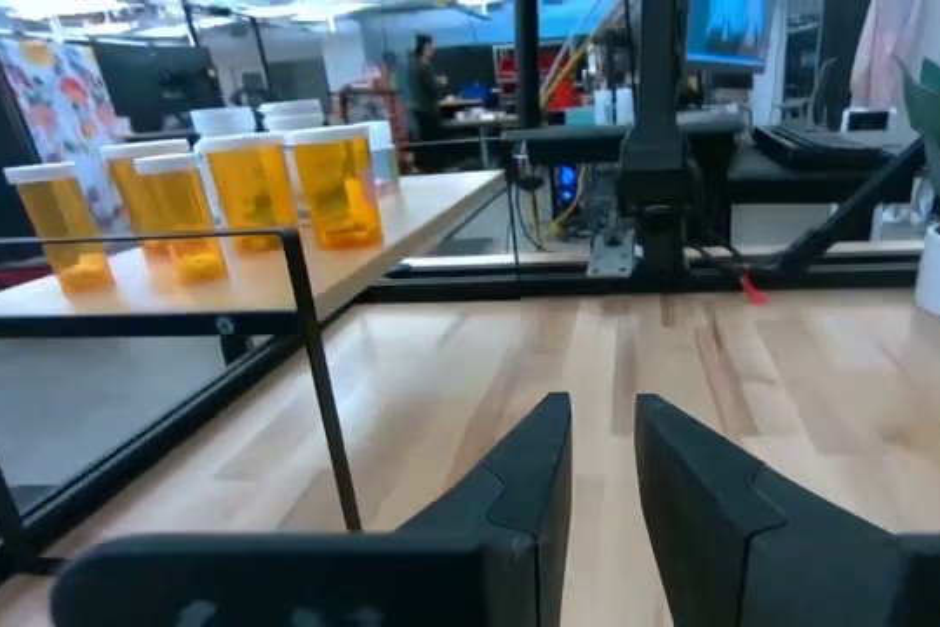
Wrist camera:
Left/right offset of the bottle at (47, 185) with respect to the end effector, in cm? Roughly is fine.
26 cm left.
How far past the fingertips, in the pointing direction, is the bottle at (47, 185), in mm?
182 mm.
